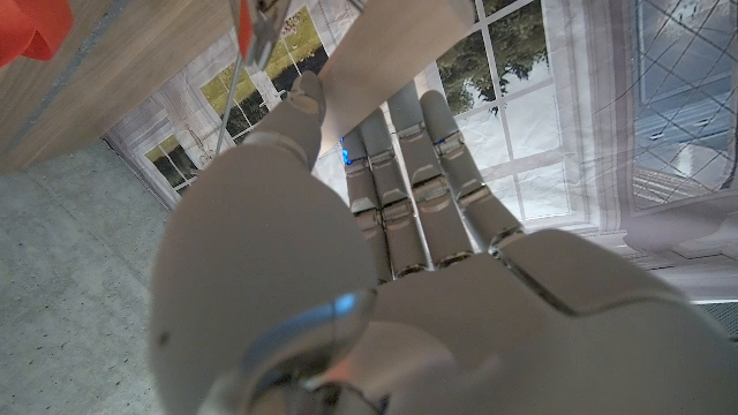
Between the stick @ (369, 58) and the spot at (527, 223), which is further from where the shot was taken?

spot at (527, 223)

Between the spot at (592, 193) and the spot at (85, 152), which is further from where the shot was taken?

spot at (85, 152)

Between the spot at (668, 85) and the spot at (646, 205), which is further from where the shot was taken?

spot at (646, 205)

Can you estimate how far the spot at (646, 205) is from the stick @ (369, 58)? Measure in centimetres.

66.5

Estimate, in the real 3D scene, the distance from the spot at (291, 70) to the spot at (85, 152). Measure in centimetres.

79.0

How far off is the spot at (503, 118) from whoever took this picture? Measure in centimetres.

48.6

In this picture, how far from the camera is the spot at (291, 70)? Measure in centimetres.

55.6

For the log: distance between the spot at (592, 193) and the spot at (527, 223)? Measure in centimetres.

12.2

